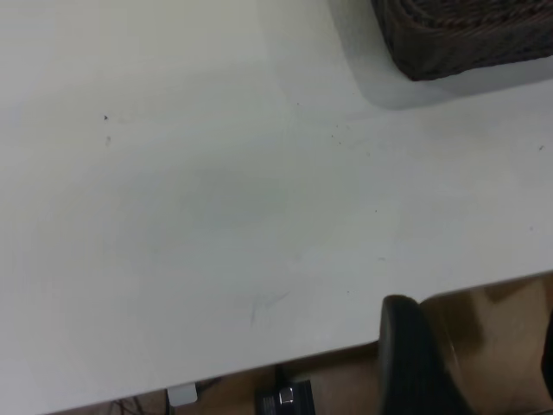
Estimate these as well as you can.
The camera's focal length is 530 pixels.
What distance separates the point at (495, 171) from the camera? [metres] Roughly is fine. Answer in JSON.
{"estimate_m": 0.45}
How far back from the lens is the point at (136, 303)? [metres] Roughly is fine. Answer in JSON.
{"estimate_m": 0.41}
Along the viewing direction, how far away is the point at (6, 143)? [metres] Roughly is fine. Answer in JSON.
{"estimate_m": 0.45}
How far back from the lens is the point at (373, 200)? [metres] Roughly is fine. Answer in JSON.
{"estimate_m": 0.44}
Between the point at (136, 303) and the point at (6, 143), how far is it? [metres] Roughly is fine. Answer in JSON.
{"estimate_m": 0.18}
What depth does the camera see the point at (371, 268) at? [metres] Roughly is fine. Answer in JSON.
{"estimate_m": 0.42}
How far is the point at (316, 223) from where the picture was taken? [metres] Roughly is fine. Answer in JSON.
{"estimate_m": 0.43}
